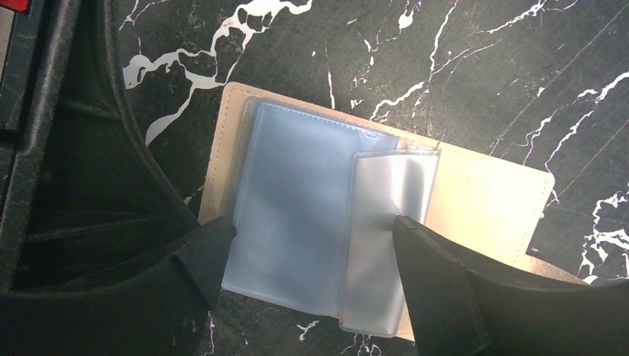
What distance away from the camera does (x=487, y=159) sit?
151 mm

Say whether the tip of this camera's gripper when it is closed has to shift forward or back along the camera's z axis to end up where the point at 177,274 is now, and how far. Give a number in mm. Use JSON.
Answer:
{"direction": "back", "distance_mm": 56}

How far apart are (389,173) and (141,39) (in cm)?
13.3

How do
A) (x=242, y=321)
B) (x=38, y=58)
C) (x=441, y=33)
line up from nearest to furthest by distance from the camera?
(x=38, y=58) → (x=441, y=33) → (x=242, y=321)

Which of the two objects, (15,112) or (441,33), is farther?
(441,33)

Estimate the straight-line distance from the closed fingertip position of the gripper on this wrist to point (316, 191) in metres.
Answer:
0.016

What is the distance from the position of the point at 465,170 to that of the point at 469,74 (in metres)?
0.044

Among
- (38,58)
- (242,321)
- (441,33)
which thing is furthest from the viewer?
(242,321)

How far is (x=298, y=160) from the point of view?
0.151 m

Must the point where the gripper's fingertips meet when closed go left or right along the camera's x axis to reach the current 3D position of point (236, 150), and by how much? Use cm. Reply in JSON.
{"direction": "left", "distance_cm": 3.1}

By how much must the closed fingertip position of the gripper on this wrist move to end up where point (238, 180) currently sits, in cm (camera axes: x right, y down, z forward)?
(-2.9, -1.8, 0.5)

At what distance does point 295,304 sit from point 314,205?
0.184 feet

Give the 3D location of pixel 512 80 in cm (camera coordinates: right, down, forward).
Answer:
(8.9, -4.6, 14.4)

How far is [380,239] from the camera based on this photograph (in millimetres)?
150

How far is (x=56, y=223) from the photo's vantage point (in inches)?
3.89

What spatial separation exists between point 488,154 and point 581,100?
0.150 feet

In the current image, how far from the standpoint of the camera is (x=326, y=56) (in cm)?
14.8

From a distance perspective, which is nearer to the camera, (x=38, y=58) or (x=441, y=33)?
(x=38, y=58)

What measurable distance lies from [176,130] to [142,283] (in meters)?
0.102

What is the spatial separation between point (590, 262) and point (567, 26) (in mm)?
112

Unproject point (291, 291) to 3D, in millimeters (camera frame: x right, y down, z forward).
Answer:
(-12, 57, 167)

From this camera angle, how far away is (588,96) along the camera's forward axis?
0.143m

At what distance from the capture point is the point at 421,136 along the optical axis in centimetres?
15.1

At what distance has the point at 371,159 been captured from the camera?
5.67 inches

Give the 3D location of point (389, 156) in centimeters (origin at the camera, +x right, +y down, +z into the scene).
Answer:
(3.3, -1.1, 14.2)

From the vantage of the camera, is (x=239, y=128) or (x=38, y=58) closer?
(x=38, y=58)

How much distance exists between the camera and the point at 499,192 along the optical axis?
0.503ft
